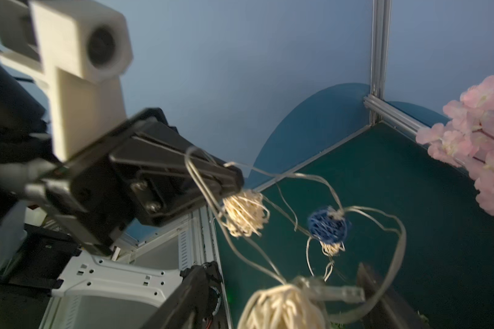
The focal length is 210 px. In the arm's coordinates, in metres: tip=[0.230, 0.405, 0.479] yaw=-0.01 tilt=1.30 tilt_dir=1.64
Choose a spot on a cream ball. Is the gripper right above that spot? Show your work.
Cream ball: at (282, 321)
Going straight down, the gripper lands: below the picture
Gap right in the picture ≈ 0.001 m
Gap up in the picture ≈ -0.016 m, ignoring height (the point only appears above the landing spot because of the viewpoint)
Picture right, in the arm's axes = (cos(yaw), sin(yaw)) = (cos(-0.01), sin(-0.01)) = (1.000, -0.010)
Picture up, in the arm's axes = (-sin(yaw), cos(yaw)) = (0.010, 1.000)
Move = gap right × picture right + gap up × picture up = 0.001 × (1.000, -0.010) + (-0.016) × (0.010, 1.000) = (0.001, -0.016) m
Goal = tip + move = (0.230, 0.405) + (0.001, -0.016) = (0.231, 0.389) m
Distance to move = √(0.001² + (-0.016)²) = 0.016 m
Lined up (within 0.02 m)? 0.016 < 0.02, so yes
